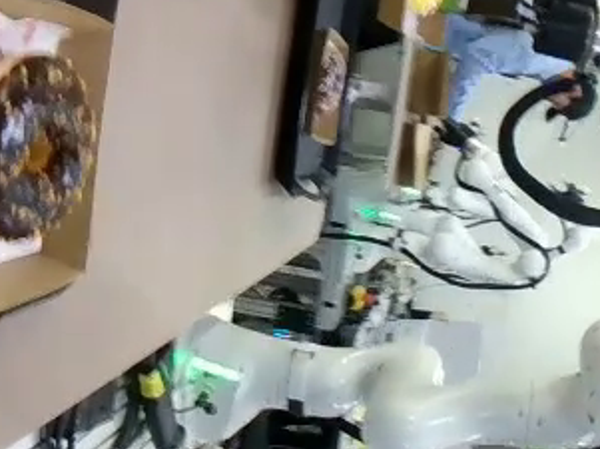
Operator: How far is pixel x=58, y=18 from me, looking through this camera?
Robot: 36.1 centimeters
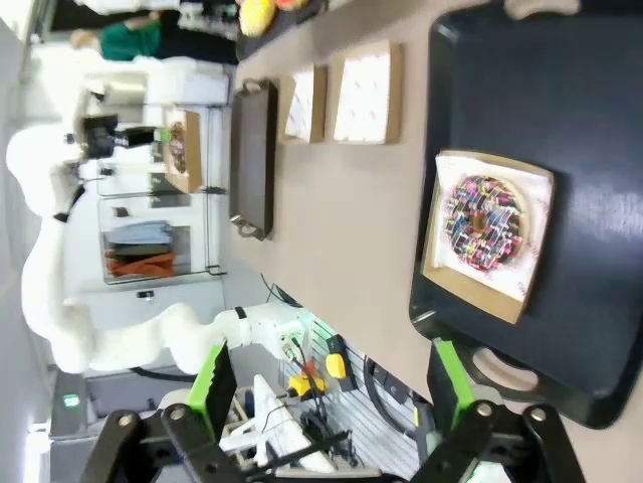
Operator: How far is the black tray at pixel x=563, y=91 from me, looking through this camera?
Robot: 26.3 centimeters
